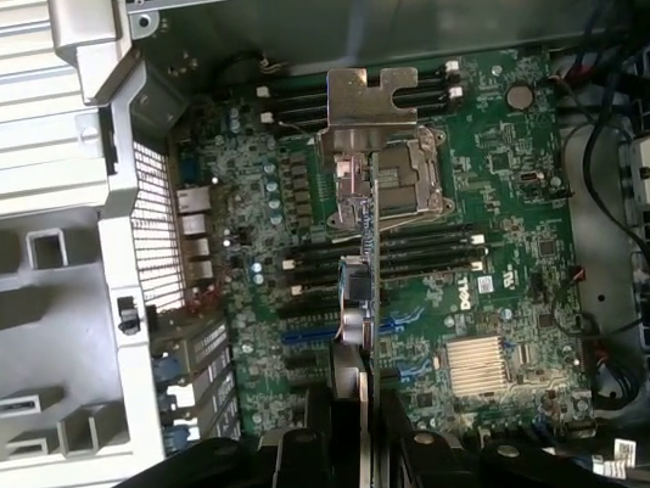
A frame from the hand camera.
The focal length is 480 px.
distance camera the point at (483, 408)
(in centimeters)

Depth: 38.6 centimeters.

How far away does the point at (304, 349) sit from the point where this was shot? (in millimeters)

That's 386 millimeters.

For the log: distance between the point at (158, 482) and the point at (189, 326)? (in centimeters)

Looks like 22.3 centimeters.

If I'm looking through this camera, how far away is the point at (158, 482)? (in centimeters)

I'd estimate 9.2 centimeters.

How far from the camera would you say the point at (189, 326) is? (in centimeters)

I'd estimate 30.7 centimeters.

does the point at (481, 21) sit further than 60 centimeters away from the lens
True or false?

False

